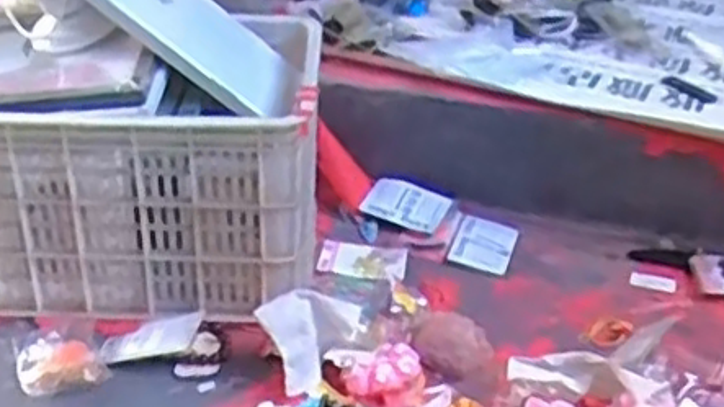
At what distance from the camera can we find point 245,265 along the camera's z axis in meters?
1.29

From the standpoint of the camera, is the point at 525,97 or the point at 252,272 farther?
the point at 525,97

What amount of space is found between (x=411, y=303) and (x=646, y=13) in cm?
101.4

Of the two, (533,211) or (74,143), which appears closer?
(74,143)

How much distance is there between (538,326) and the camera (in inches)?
53.55

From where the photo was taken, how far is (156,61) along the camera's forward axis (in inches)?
49.35

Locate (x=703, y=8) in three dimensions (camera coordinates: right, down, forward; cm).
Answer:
(71.3, -40.6, 202.0)

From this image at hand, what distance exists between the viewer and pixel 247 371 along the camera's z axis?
4.092 feet

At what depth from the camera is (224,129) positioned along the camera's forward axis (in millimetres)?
1176

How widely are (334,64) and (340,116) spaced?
9.4 cm

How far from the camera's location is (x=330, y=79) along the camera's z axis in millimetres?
1601

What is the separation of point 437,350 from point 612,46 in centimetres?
82.4

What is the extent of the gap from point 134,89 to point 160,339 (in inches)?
12.84

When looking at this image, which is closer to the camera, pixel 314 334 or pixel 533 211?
pixel 314 334

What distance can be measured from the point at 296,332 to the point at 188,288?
0.20 metres

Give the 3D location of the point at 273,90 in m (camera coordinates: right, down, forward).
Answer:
(-0.130, -0.167, 1.421)

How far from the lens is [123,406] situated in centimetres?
117.4

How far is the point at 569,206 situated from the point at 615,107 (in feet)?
0.58

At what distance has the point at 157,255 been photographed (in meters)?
1.28

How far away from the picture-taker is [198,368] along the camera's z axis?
1.22 m

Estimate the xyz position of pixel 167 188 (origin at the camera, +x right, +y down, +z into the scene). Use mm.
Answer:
(-248, -19, 1230)
